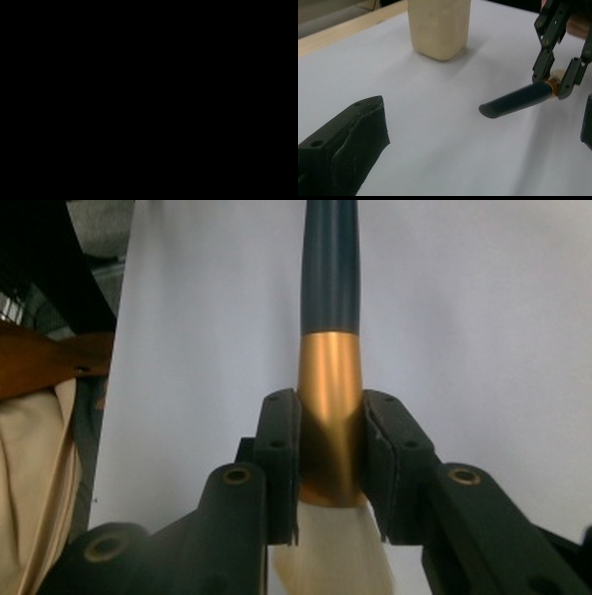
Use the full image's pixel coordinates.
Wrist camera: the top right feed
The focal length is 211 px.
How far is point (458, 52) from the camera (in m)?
0.382
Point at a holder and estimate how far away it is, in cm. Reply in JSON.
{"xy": [439, 18], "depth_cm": 30.3}
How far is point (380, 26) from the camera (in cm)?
43.4
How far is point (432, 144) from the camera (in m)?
0.239
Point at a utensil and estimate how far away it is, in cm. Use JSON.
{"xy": [517, 100], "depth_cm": 16.6}
